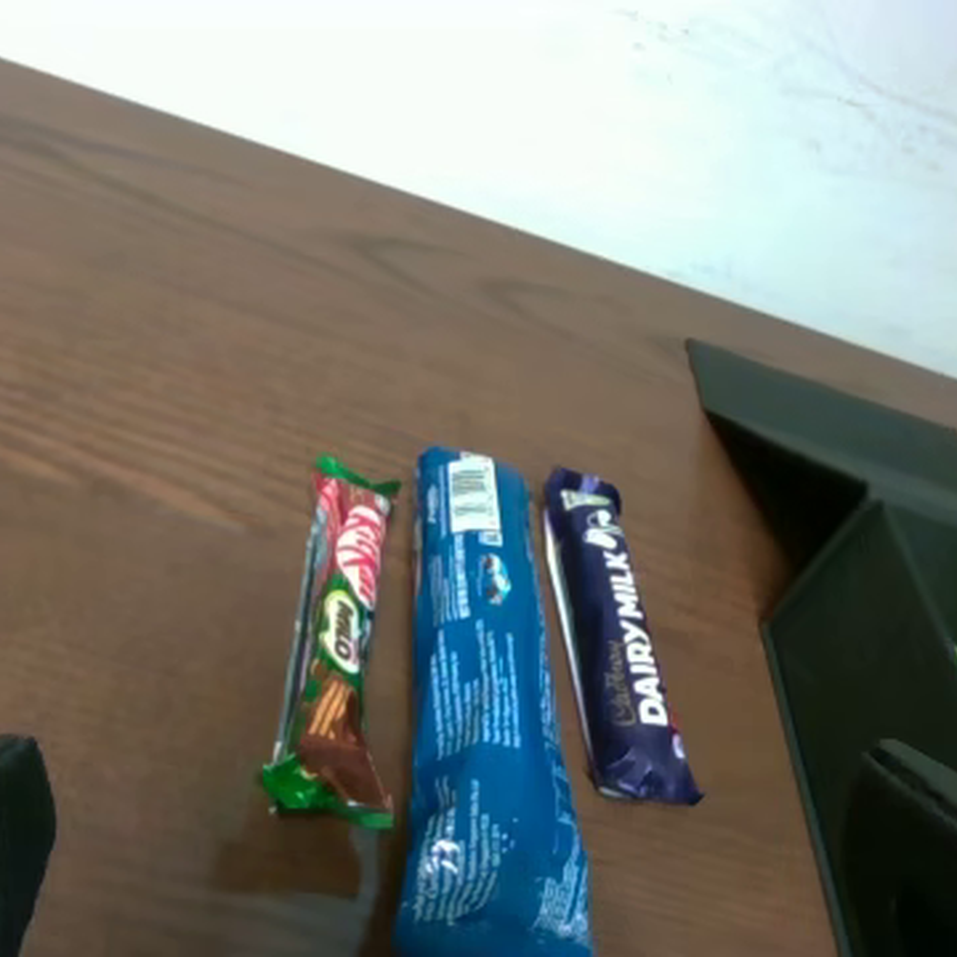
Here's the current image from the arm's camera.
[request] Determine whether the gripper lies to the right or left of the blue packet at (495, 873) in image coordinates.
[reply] left
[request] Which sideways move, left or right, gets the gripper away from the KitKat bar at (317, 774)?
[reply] right
